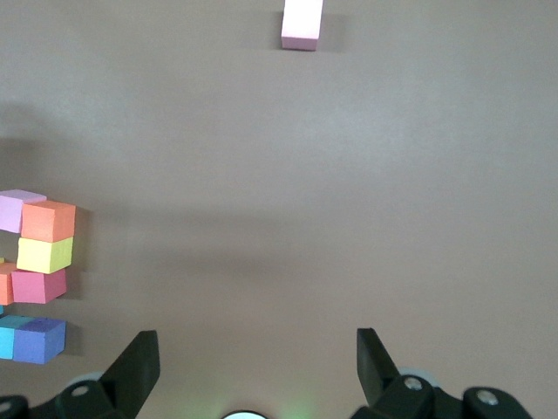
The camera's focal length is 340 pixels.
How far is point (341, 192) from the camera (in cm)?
62.0
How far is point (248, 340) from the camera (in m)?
0.675
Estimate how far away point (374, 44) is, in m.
0.580
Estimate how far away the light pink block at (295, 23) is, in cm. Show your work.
True span ≈ 5.9 cm
Opposite edges: (282, 22), (320, 26)
Apparent span = √((320 - 282)² + (26 - 22)²) = 38 px
Distance from the camera = focal length × true span / apparent span = 340 × 5.9 / 38 = 52.8 cm
